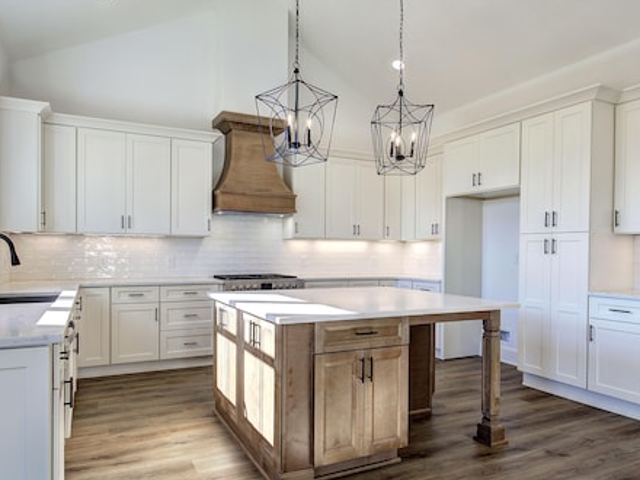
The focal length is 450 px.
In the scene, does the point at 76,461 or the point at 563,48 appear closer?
the point at 76,461

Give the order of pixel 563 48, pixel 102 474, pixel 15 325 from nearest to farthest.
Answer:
1. pixel 15 325
2. pixel 102 474
3. pixel 563 48

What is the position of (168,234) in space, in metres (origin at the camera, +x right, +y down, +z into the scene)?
(-1.63, -0.05, 4.66)

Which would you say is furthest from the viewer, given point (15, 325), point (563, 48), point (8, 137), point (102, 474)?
point (563, 48)

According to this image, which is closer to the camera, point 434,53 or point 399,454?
point 399,454

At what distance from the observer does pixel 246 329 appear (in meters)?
2.69

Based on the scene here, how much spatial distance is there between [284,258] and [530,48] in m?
3.39

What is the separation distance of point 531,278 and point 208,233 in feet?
10.6

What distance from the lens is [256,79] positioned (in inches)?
208

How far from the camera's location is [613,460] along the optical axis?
2.83 metres

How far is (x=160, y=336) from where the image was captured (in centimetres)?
441

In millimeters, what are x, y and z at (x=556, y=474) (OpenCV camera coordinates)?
(1318, 1324, 2590)

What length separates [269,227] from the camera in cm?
558

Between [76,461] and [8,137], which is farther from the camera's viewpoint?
[8,137]

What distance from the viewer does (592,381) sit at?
3.81 meters

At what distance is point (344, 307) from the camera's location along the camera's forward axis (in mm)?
2634

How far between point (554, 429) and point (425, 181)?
3261 millimetres

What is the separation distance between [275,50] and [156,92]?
1497 mm

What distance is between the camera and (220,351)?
3167 mm

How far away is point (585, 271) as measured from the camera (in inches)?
153

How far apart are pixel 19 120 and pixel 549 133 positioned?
4.66 m

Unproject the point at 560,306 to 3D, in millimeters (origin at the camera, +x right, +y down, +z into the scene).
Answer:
(2074, 582, 4068)

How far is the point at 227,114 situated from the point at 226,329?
8.93 feet
